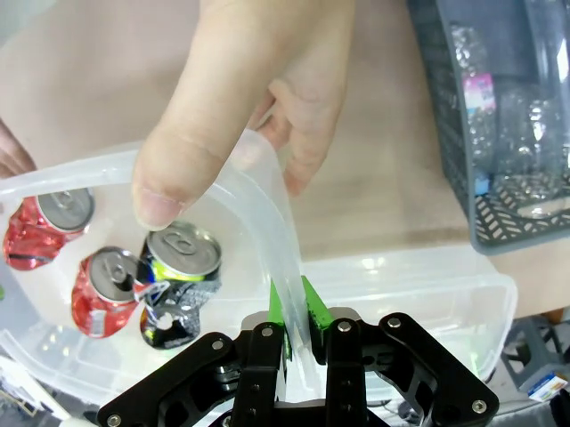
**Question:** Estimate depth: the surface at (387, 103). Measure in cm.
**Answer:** 30.5

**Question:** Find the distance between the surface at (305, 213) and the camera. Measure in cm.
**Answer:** 38.1

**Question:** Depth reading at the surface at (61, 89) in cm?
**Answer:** 34.2

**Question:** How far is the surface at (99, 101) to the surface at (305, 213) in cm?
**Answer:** 30.1

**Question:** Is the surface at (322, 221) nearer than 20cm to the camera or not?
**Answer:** No

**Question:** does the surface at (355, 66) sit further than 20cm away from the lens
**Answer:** Yes

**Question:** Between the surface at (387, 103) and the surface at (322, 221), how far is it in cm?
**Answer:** 15.5

